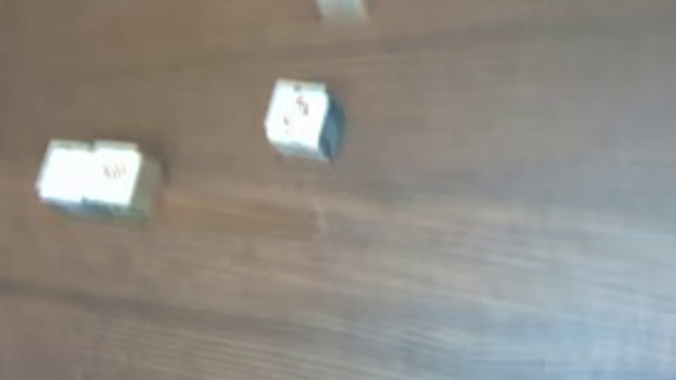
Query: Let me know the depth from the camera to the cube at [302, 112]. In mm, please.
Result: Roughly 440 mm
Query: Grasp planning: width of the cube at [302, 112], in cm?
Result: Roughly 4.2 cm
